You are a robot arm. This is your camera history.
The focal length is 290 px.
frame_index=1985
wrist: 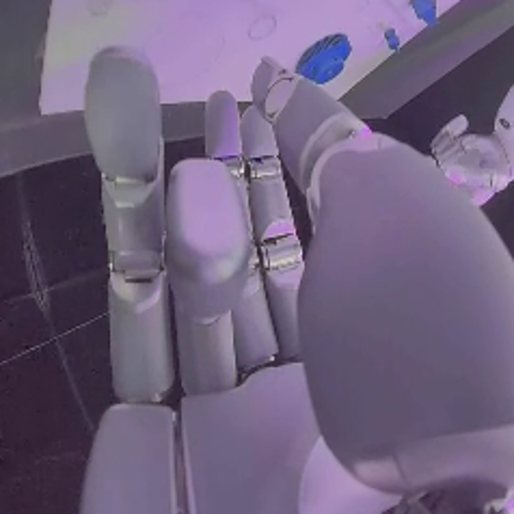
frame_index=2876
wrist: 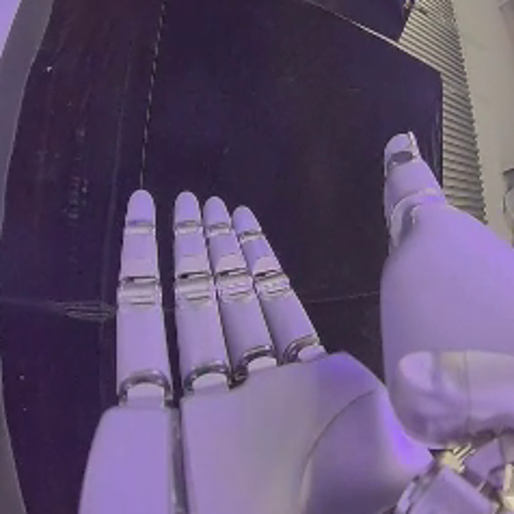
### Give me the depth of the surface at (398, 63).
95.8cm

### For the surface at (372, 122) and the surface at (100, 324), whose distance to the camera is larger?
the surface at (372, 122)

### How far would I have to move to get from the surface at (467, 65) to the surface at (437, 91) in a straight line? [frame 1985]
10.0cm

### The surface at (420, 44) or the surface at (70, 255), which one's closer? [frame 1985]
the surface at (420, 44)

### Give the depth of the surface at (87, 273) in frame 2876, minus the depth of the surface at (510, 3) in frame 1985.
43.0cm

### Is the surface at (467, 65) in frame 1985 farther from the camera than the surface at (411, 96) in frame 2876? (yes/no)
no

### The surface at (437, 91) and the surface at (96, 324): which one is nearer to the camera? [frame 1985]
the surface at (437, 91)

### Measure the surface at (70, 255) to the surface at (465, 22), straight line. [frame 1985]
92.9cm

